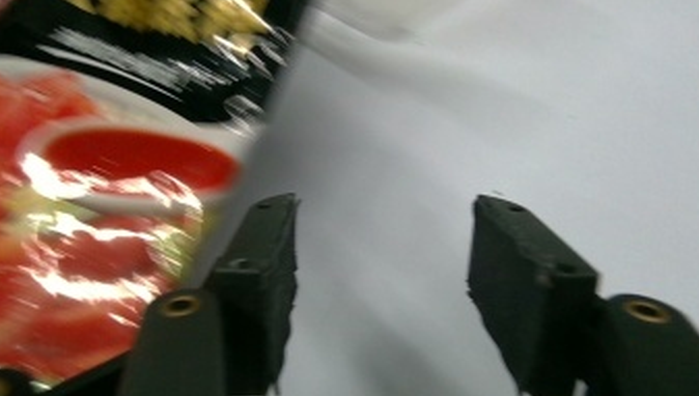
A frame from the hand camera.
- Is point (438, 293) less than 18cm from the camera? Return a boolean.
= True
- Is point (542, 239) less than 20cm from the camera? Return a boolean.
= True
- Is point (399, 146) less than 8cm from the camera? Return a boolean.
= False
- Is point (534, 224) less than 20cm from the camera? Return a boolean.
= True
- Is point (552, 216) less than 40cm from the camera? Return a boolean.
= True
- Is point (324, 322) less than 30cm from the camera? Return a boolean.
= True
